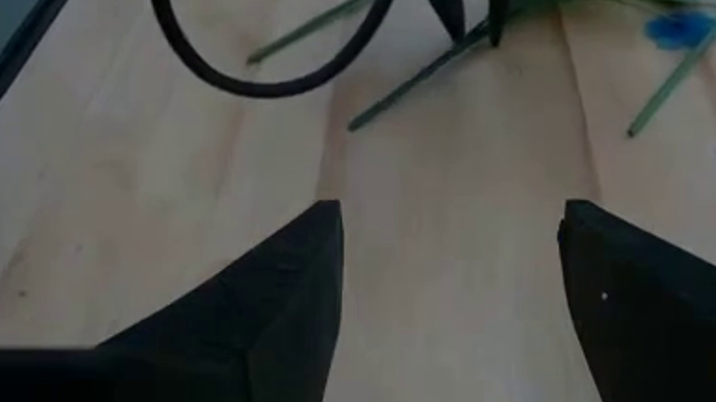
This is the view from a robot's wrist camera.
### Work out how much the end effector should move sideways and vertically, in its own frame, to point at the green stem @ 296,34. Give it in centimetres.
left 7.6cm, then down 2.7cm

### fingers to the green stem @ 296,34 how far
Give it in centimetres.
28.8cm

